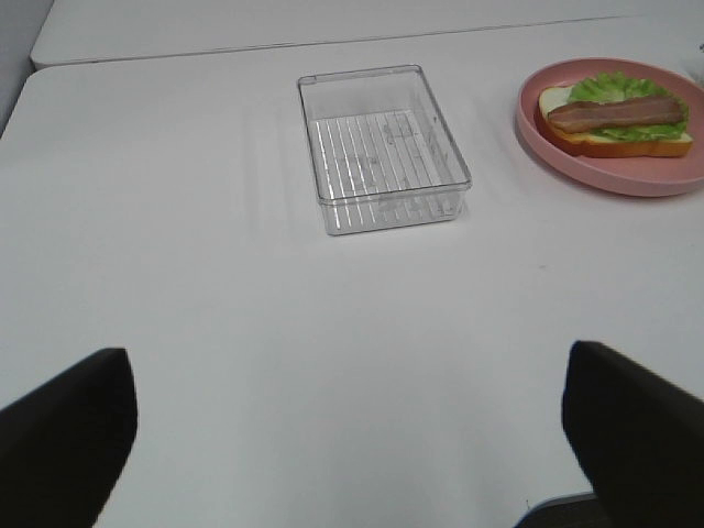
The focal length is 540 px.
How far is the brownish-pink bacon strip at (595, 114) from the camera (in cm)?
53.6
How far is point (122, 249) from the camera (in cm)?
47.8
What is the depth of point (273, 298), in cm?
44.2
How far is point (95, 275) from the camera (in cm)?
45.9
